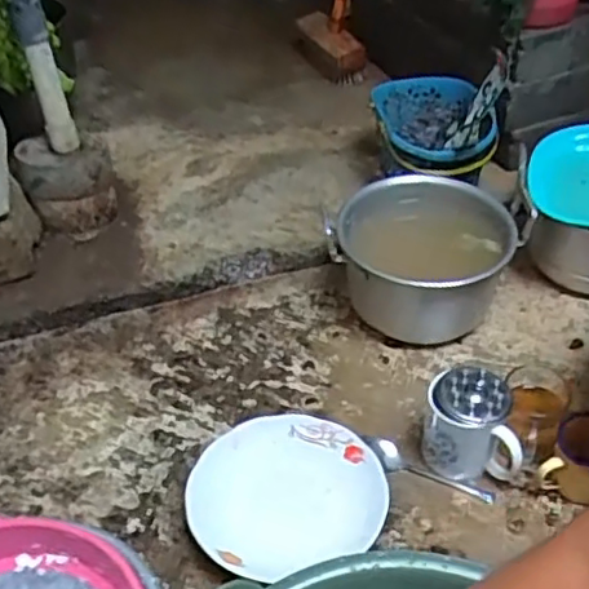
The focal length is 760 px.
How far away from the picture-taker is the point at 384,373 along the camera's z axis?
912 mm

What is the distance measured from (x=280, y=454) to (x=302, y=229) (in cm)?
39.2

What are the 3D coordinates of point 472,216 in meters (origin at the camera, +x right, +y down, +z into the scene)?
(0.228, -0.099, 0.968)

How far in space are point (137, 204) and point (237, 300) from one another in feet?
0.788

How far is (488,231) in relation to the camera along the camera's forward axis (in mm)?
948

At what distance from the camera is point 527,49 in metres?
1.054

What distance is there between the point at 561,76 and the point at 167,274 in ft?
2.083

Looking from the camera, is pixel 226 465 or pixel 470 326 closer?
pixel 226 465

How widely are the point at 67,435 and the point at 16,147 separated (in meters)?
0.427

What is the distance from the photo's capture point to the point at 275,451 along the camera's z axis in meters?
0.797

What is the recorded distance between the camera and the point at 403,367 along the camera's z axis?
0.914 m

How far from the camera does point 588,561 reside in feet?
1.139

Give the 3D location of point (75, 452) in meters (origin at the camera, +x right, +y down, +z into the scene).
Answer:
(-0.235, 0.173, 0.835)

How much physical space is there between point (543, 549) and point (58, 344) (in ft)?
2.385

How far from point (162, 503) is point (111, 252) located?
401 millimetres

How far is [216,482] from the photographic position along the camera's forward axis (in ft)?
2.489

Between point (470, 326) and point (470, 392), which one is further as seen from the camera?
point (470, 326)

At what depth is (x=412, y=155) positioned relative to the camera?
1.040m

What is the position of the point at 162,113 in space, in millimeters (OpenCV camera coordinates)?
(-232, -320, 1420)

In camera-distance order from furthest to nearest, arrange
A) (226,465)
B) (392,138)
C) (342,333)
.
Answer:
1. (392,138)
2. (342,333)
3. (226,465)

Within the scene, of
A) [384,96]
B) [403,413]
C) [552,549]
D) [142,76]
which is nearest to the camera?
[552,549]

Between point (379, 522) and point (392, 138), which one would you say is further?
point (392, 138)

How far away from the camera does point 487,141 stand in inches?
39.86
